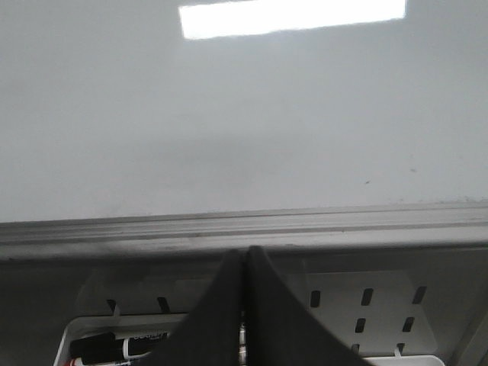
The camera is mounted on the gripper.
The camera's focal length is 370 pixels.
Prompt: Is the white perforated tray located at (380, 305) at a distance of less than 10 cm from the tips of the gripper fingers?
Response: no

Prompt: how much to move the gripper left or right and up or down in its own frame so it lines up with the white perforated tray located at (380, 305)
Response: 9.3 cm right, 10.4 cm down

